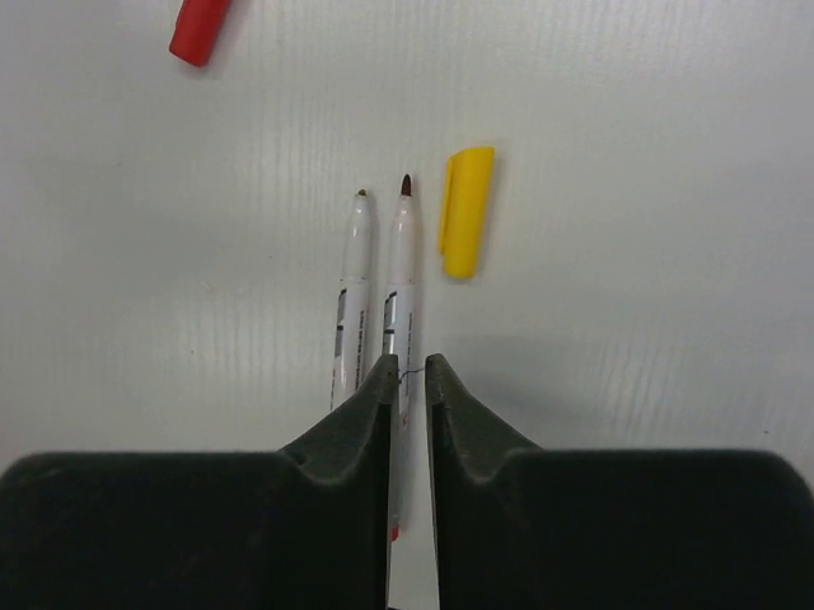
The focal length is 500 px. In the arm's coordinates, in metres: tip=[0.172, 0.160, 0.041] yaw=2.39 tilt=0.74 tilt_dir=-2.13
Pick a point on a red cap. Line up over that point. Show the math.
Red cap: at (199, 22)
Where the gripper would land: (426, 342)
Offset right in the picture: about -0.070 m
Offset up in the picture: about 0.106 m
Picture right, in the arm's axes = (cos(yaw), sin(yaw)) = (cos(2.39), sin(2.39)) = (-0.731, 0.683)
Picture up, in the arm's axes = (-sin(yaw), cos(yaw)) = (-0.683, -0.731)
Move = offset right * picture right + offset up * picture up = -0.070 * (-0.731, 0.683) + 0.106 * (-0.683, -0.731) = (-0.021, -0.125) m
New position = tip + move = (0.172, 0.160) + (-0.021, -0.125) = (0.151, 0.035) m
Length of the move = sqrt((-0.021)^2 + (-0.125)^2) = 0.127 m
Lined up before moving (within 0.02 m)? 0.127 >= 0.02, so no
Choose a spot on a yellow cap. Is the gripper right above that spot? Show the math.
Yellow cap: at (467, 168)
Where the gripper would land: (426, 342)
Offset right in the picture: about 0.015 m
Offset up in the picture: about 0.058 m
Picture right, in the arm's axes = (cos(yaw), sin(yaw)) = (cos(2.39), sin(2.39)) = (-0.731, 0.683)
Picture up, in the arm's axes = (-sin(yaw), cos(yaw)) = (-0.683, -0.731)
Move = offset right * picture right + offset up * picture up = 0.015 * (-0.731, 0.683) + 0.058 * (-0.683, -0.731) = (-0.051, -0.032) m
New position = tip + move = (0.172, 0.160) + (-0.051, -0.032) = (0.121, 0.128) m
Length of the move = sqrt((-0.051)^2 + (-0.032)^2) = 0.060 m
Lined up (within 0.02 m)? 0.060 >= 0.02, so no
